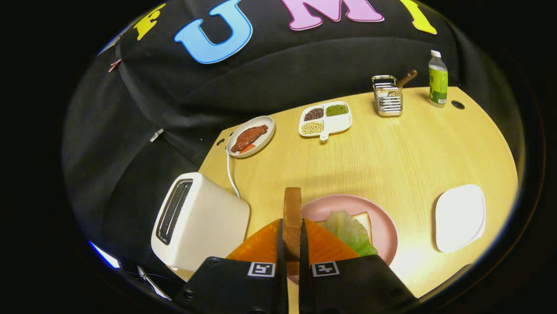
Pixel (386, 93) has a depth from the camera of 0.307m.
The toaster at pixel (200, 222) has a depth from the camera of 0.214m.
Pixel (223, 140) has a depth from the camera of 0.718m.
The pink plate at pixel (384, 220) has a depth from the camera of 0.187m.
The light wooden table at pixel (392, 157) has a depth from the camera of 0.275m.
